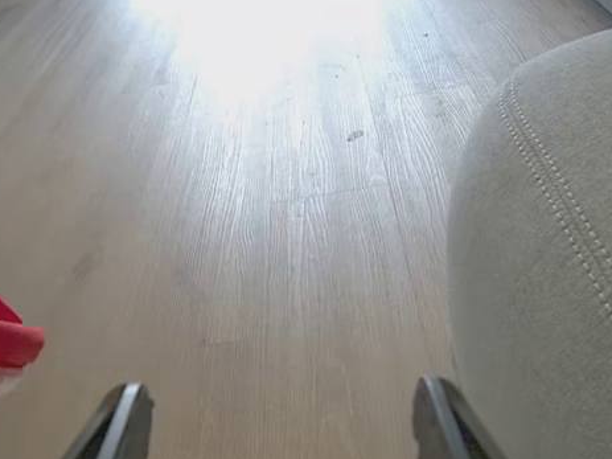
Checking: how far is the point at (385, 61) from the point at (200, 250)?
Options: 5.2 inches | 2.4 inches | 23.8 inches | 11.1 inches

23.8 inches

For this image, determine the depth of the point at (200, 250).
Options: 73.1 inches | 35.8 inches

35.8 inches

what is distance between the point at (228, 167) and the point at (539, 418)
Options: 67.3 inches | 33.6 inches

33.6 inches

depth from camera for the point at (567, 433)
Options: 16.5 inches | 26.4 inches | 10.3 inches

10.3 inches

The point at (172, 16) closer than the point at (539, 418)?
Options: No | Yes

No

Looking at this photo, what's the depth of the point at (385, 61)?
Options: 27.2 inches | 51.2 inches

51.2 inches

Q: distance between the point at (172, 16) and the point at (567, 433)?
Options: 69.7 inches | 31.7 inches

69.7 inches

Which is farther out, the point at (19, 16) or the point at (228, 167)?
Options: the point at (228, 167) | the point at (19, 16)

the point at (19, 16)

